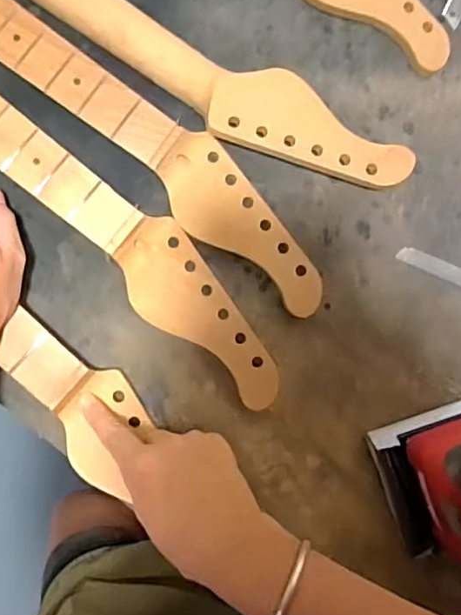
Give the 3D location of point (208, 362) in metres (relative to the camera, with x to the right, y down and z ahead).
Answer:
(-0.019, 0.046, 0.486)

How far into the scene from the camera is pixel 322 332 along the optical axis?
49.8 cm

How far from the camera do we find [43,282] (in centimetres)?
46.5

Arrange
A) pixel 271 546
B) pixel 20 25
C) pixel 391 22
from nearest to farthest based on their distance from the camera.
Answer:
pixel 271 546
pixel 20 25
pixel 391 22

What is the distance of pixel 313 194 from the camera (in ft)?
1.630

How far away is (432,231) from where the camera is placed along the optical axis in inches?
19.99

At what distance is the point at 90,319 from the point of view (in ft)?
1.549

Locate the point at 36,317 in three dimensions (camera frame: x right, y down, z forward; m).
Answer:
(-0.157, 0.008, 0.453)

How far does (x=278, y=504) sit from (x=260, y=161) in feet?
0.957

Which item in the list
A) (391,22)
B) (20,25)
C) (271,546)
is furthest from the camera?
(391,22)

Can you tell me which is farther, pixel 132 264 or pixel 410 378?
pixel 410 378

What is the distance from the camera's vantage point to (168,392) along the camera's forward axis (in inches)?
19.07

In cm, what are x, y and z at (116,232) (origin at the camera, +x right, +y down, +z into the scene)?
(-9.3, -6.1, 44.9)

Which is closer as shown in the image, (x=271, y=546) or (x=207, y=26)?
(x=271, y=546)

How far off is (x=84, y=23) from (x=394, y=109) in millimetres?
282

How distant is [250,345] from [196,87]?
0.728 feet

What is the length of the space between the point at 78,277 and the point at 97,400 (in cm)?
10.3

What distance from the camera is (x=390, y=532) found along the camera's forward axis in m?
0.504

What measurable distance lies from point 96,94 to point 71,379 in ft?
0.760

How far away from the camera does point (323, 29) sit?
48.7 centimetres

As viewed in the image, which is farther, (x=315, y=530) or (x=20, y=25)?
(x=315, y=530)

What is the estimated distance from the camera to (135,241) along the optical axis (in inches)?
17.98

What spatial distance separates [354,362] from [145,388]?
7.11 inches
